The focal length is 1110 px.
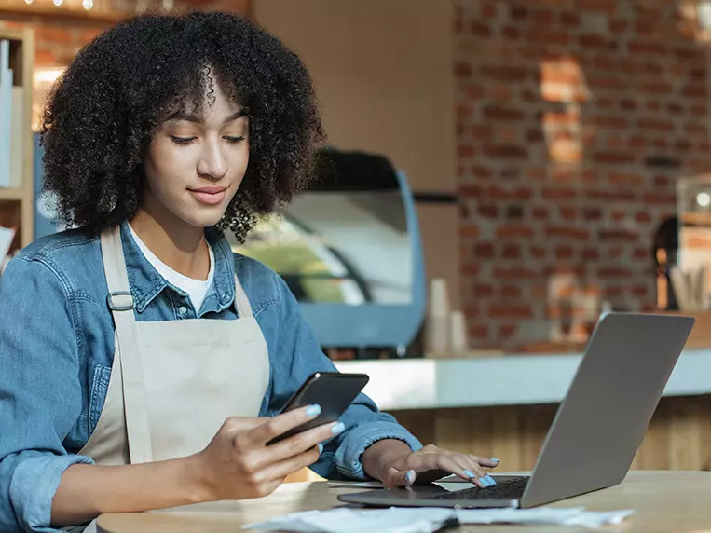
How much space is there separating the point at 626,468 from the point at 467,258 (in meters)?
3.59

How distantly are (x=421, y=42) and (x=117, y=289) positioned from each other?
3550mm

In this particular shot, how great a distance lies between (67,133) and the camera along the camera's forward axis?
138 centimetres

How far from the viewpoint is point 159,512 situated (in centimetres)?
105

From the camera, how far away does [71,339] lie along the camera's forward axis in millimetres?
1232

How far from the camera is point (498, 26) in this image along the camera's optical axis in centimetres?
488

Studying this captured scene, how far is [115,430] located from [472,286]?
3580 millimetres

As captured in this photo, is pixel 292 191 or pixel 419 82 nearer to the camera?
pixel 292 191

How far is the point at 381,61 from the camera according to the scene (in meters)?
4.56

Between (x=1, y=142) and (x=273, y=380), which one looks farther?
(x=1, y=142)

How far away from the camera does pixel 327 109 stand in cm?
439

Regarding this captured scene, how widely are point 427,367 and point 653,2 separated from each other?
3.82m

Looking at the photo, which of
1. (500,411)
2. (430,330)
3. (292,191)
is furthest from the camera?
(430,330)

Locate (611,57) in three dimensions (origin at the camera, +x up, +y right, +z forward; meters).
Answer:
(0.97, 1.19, 5.12)

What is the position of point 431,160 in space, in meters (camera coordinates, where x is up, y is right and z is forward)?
(0.44, 0.32, 4.64)

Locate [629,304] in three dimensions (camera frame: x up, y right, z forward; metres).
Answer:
(-0.17, 1.25, 5.03)

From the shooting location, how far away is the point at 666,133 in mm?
5180

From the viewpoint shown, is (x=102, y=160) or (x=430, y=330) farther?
(x=430, y=330)

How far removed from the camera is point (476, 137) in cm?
480

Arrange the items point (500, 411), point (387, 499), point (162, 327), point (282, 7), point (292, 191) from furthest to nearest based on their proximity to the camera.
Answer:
1. point (282, 7)
2. point (500, 411)
3. point (292, 191)
4. point (162, 327)
5. point (387, 499)

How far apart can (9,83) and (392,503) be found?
4.62 ft

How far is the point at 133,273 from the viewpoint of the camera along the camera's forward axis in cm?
134

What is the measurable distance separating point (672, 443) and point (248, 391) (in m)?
1.16
